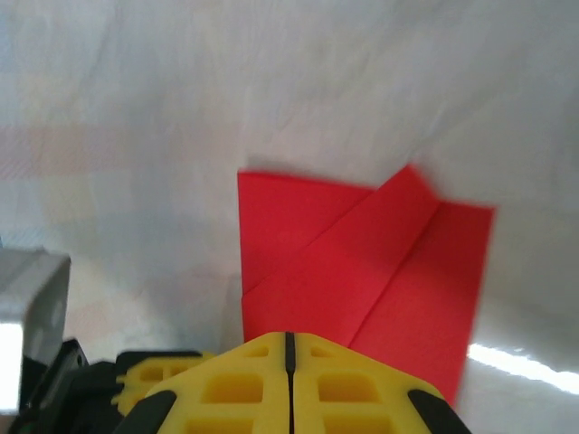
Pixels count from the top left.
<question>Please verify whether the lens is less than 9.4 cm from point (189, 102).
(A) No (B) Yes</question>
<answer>(A)</answer>
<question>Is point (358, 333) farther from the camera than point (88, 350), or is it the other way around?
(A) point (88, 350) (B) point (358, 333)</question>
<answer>(A)</answer>
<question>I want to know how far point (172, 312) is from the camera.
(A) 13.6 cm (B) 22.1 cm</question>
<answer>(B)</answer>
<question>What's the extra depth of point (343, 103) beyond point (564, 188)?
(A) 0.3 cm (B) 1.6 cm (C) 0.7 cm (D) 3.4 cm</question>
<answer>(D)</answer>
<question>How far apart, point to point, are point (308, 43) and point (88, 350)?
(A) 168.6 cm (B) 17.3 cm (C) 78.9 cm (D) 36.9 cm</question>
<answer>(D)</answer>
